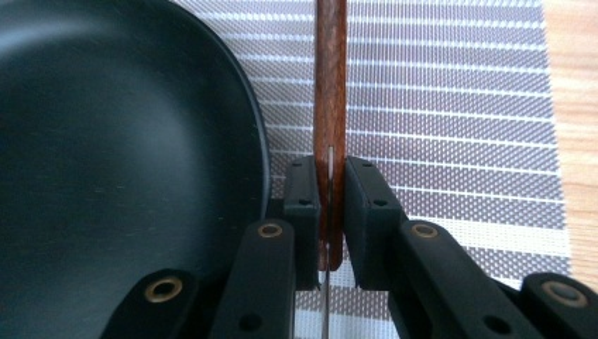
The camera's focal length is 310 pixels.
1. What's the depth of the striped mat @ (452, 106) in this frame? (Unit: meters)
0.143
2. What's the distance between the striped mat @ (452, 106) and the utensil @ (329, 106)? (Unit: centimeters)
8.0
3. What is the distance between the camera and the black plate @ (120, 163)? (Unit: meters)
0.142
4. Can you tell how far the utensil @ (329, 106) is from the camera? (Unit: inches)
3.7
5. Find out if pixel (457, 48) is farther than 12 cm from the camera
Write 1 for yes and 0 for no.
1
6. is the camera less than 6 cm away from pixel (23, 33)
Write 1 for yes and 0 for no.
0
